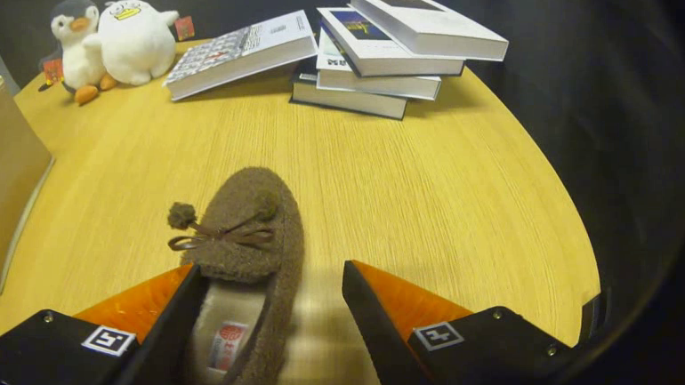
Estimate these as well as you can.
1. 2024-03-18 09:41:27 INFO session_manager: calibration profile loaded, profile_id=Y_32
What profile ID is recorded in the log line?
The recorded profile ID is Y_32.
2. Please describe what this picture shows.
The picture shows a brown fuzzy slipper with a bow on a light wooden table, between the black and orange fingers of a gripper, with several books and two plush toys farther back.
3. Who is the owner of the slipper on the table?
The owner of the slipper cannot be determined from the photo.
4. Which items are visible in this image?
A brown slipper, several books, two plush toys, a wooden table and the fingers of a gripper are visible.
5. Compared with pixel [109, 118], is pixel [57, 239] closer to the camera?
Yes
